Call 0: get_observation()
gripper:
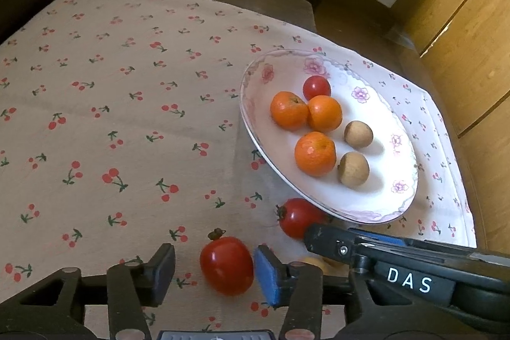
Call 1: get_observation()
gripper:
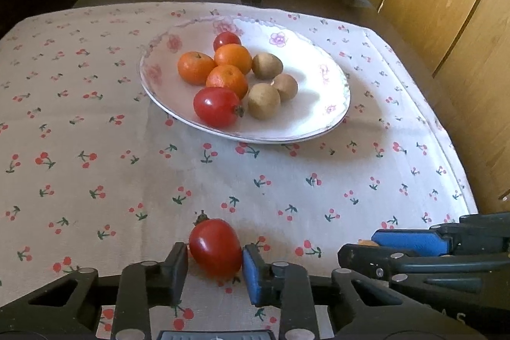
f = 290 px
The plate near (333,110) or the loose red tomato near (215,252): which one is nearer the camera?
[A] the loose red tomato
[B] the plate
A
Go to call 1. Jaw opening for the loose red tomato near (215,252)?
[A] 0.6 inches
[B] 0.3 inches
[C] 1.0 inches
C
